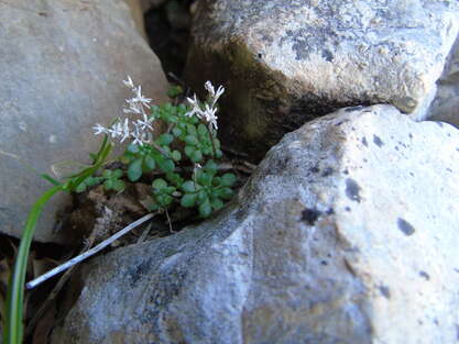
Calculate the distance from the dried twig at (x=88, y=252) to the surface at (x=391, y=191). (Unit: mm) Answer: About 151mm.
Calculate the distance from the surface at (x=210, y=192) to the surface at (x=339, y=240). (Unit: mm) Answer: About 91mm.
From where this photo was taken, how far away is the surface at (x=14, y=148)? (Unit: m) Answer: Maybe 0.408m.
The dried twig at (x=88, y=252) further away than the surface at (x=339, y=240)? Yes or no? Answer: Yes.
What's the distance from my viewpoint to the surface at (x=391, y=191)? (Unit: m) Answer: It's about 0.330m away.
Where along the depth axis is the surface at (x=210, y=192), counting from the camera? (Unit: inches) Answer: 15.2in.
